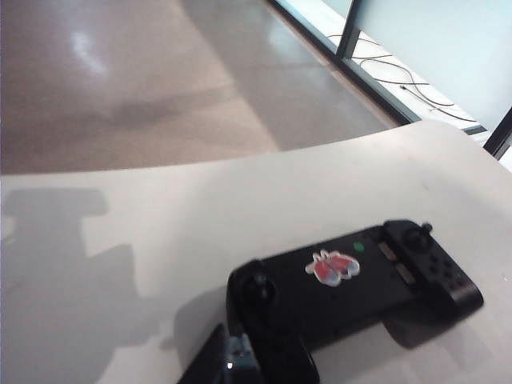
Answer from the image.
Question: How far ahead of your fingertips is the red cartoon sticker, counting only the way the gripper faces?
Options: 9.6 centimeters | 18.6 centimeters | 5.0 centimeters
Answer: 18.6 centimeters

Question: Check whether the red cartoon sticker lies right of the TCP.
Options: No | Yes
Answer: Yes

